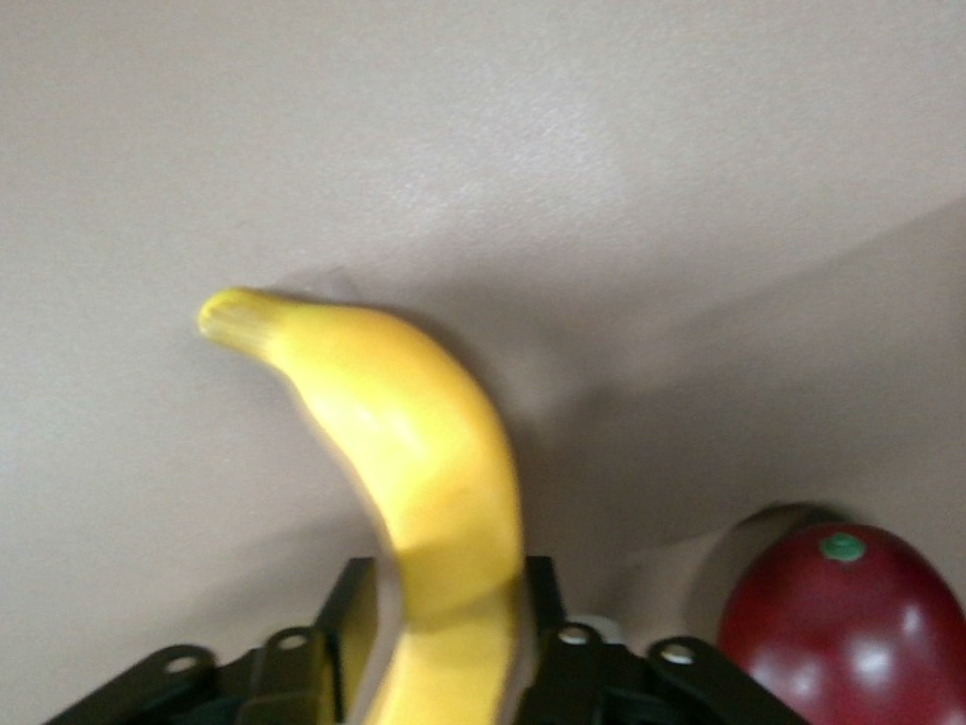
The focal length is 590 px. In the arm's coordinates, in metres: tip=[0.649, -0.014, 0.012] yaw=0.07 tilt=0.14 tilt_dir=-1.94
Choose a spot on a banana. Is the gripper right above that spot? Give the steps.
Banana: at (430, 484)
Spot straight below the gripper: (450, 590)
Gap right in the image ≈ -0.003 m
Gap up in the image ≈ 0.036 m
Image right, in the arm's axes = (cos(yaw), sin(yaw)) = (cos(0.07), sin(0.07)) = (0.998, 0.070)
Image up, in the arm's axes = (-sin(yaw), cos(yaw)) = (-0.070, 0.998)
Move = gap right · image right + gap up · image up = -0.003 · (0.998, 0.070) + 0.036 · (-0.070, 0.998) = (-0.006, 0.036) m
Goal = tip + move = (0.649, -0.014) + (-0.006, 0.036) = (0.643, 0.022) m
Distance to move = √((-0.006)² + 0.036²) = 0.036 m
Lined up (within 0.02 m)? 0.036 ≥ 0.02, so no
